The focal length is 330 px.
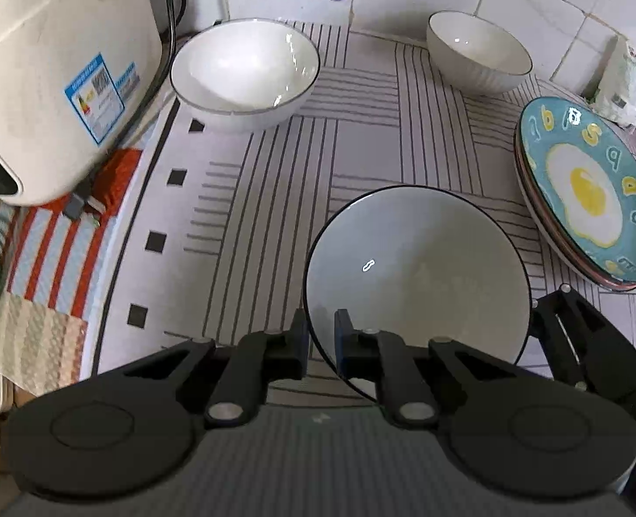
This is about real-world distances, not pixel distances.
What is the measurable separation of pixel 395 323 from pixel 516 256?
78 millimetres

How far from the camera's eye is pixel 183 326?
20.1cm

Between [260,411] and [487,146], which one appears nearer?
[260,411]

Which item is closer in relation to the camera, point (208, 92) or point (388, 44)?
point (208, 92)

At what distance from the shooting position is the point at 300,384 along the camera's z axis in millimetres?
191

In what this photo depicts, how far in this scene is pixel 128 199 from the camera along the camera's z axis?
0.235 m

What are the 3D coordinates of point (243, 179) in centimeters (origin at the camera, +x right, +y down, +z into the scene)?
(-5.7, -6.1, 24.2)

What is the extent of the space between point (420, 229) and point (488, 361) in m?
0.108

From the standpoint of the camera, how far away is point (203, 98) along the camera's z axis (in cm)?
24.6

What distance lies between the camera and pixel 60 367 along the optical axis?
0.609 ft

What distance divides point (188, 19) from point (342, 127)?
0.899ft

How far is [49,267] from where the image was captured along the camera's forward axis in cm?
21.3

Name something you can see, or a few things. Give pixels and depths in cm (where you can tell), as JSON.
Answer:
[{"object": "rice cooker", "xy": [53, 80]}, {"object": "egg plate", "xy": [591, 190], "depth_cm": 22.5}, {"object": "striped mat", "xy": [272, 198], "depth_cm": 23.6}, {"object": "big bowl", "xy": [416, 277], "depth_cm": 18.6}]

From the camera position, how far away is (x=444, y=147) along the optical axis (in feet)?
0.854

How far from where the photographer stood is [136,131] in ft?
0.856

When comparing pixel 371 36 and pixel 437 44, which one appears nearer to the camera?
pixel 437 44

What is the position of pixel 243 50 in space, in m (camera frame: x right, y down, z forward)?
(-0.067, -0.183, 0.241)

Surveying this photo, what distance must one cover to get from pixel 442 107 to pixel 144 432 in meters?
0.331
